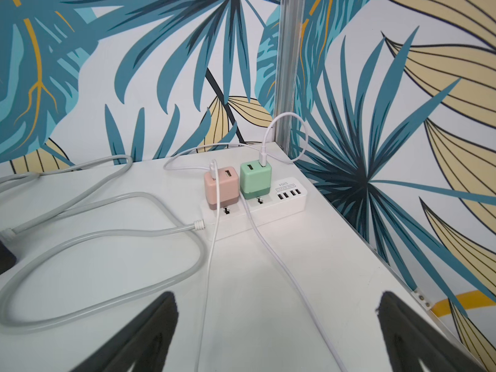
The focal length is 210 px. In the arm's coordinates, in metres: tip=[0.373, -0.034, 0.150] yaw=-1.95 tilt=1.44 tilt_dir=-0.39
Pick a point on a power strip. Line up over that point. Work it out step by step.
Power strip: pixel (274, 206)
Spot straight below the gripper: below the picture
Offset right in the picture ≈ 0.000 m
Offset up in the picture ≈ 0.190 m
Picture right, in the arm's axes = (cos(yaw), sin(yaw)) = (cos(-1.95), sin(-1.95)) = (-0.370, -0.929)
Picture up, in the arm's axes = (-sin(yaw), cos(yaw)) = (0.929, -0.370)
Move = offset right · picture right + offset up · picture up = 0.000 · (-0.370, -0.929) + 0.190 · (0.929, -0.370) = (0.177, -0.070) m
New position = tip + move = (0.373, -0.034) + (0.177, -0.070) = (0.550, -0.104) m
Length of the move = √(0.177² + (-0.070)²) = 0.190 m
Lined up already (within 0.02 m)? 0.190 ≥ 0.02, so no
